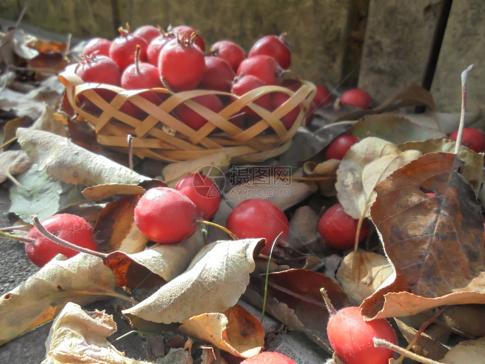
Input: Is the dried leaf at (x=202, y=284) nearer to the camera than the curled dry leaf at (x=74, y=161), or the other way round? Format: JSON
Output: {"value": "dried leaf"}
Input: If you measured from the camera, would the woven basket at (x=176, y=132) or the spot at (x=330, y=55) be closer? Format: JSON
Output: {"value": "woven basket at (x=176, y=132)"}
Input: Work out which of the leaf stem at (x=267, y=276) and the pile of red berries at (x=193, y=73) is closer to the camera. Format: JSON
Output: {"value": "leaf stem"}
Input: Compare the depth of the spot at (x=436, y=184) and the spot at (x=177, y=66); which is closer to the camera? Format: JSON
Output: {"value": "spot at (x=436, y=184)"}
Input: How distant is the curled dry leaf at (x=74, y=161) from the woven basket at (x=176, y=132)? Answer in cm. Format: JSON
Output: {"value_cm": 4.8}
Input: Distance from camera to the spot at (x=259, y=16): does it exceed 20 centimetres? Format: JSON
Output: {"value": true}
